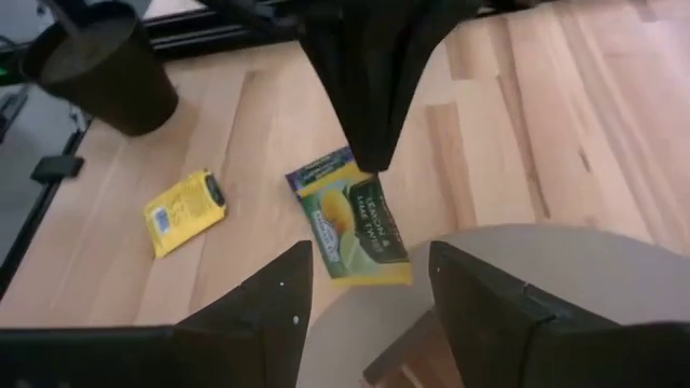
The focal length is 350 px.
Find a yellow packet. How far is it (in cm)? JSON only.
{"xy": [188, 208], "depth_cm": 32.4}
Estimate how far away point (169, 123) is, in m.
0.397
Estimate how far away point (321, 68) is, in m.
0.150
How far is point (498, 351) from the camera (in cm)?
7.0
